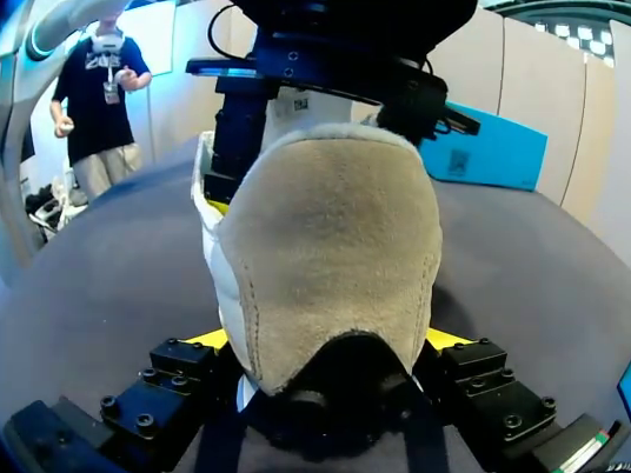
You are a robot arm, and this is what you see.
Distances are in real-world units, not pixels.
The estimated distance from the spot at (447, 64) to the spot at (241, 171) is 201.2 cm.
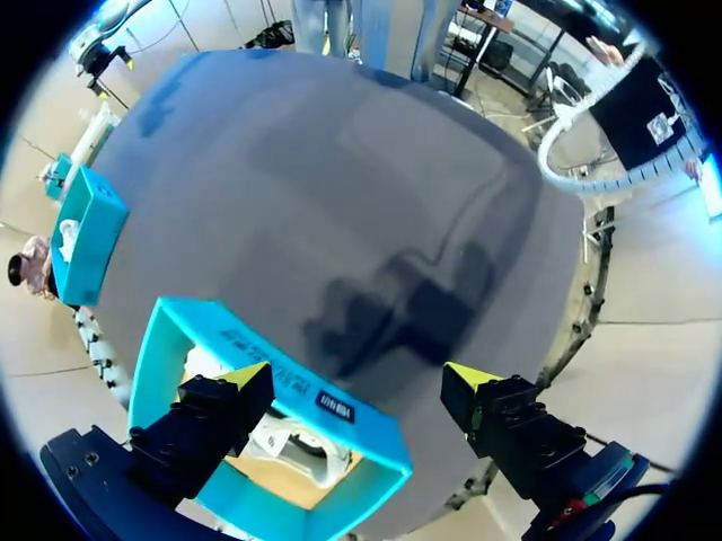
The estimated distance from the spot at (240, 165) to the spot at (287, 303) is 29.2 cm.
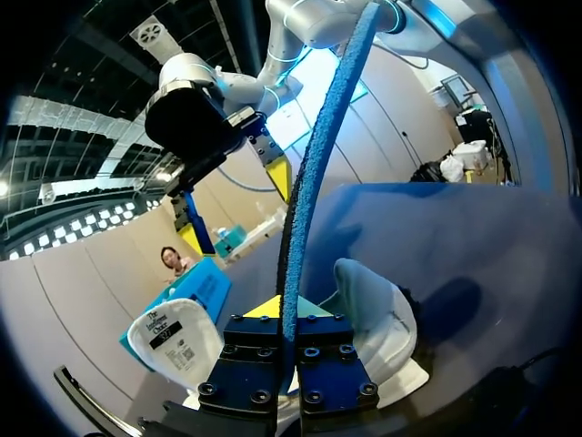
The estimated distance from the spot at (254, 175) to the spot at (176, 326) is 218.9 cm.
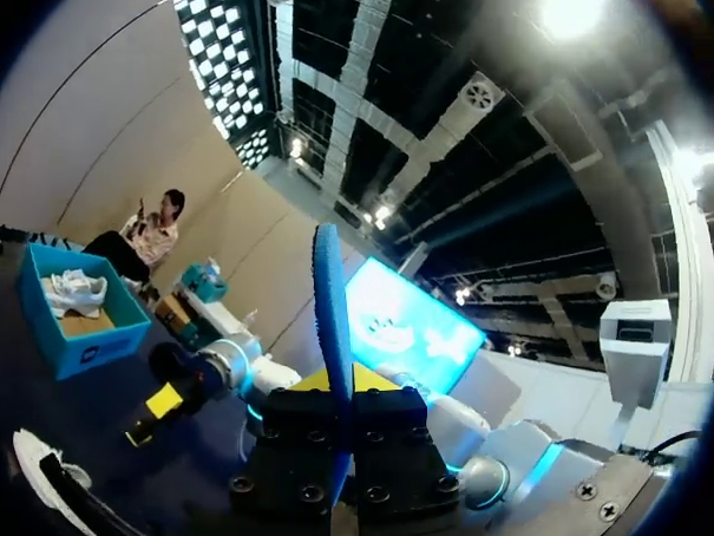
The estimated distance from the spot at (230, 103) to the spot at (457, 340) is 611.9 cm.
